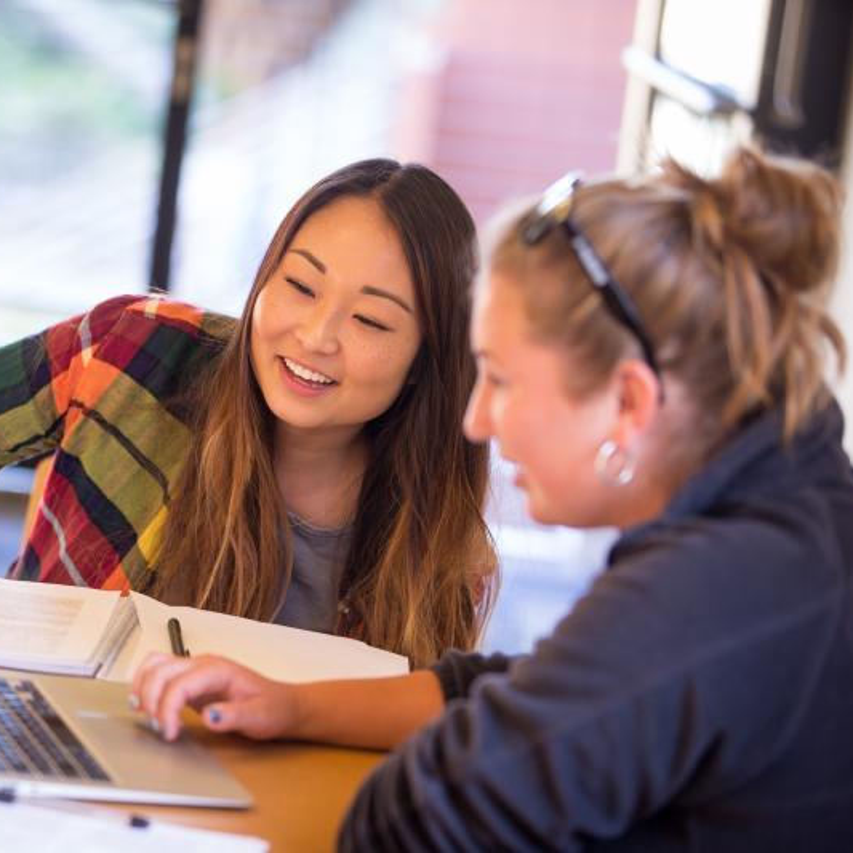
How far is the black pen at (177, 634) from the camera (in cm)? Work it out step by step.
Edge pixels: (169, 617), (182, 658)
Actual span across the line of sight ≈ 3.6 cm
Apparent span = √((182 - 169)² + (658 - 617)²) = 43 px
Focal length ≈ 2850 px
Distance from the camera = focal length × actual span / apparent span = 2850 × 3.6 / 43 = 238.6 cm
